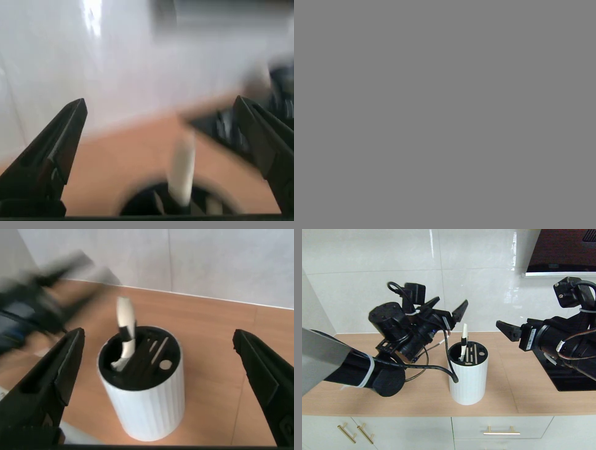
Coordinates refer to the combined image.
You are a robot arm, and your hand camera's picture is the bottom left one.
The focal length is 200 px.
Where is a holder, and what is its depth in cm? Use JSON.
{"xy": [145, 398], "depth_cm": 29.7}
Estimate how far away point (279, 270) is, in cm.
57.1
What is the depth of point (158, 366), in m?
0.32
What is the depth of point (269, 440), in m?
0.38
